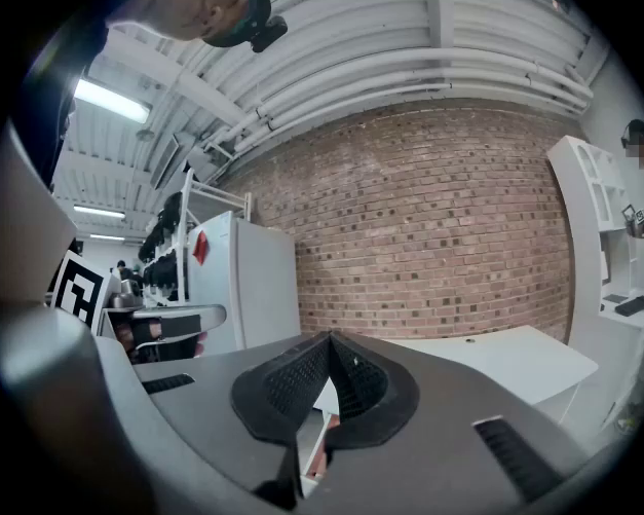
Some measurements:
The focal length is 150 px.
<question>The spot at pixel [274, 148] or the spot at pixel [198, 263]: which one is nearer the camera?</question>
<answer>The spot at pixel [198, 263].</answer>
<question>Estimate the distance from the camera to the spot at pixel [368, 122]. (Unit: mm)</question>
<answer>988 mm.</answer>
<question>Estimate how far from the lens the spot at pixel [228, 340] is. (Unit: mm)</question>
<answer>622 mm.</answer>
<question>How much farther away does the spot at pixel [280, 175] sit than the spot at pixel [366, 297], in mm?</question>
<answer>373 mm.</answer>
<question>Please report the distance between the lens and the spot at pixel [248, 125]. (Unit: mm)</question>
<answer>1061 mm.</answer>
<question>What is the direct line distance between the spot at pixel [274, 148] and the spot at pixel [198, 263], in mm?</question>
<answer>1359 mm.</answer>
